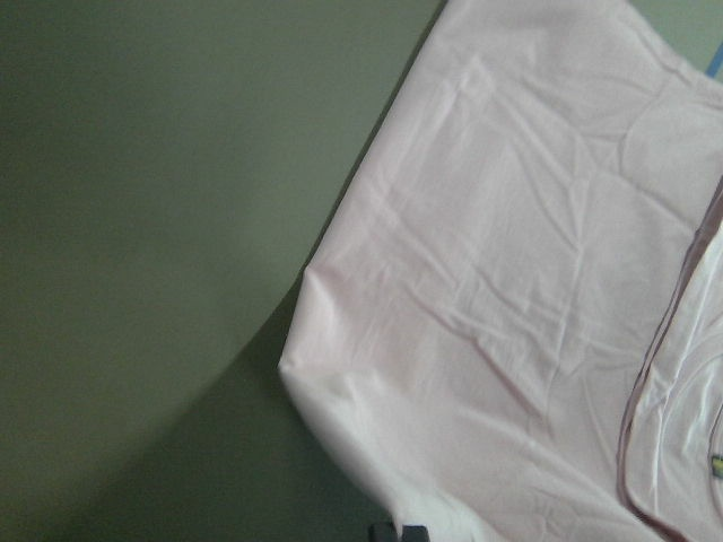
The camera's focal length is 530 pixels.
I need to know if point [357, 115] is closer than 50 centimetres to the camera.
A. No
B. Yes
B. Yes
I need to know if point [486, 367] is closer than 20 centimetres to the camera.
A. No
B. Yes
A. No
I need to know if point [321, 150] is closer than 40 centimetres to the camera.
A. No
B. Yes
B. Yes
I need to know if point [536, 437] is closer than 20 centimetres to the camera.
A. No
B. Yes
A. No
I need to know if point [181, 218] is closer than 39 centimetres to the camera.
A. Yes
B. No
A. Yes
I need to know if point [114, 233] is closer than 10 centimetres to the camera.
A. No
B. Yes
A. No
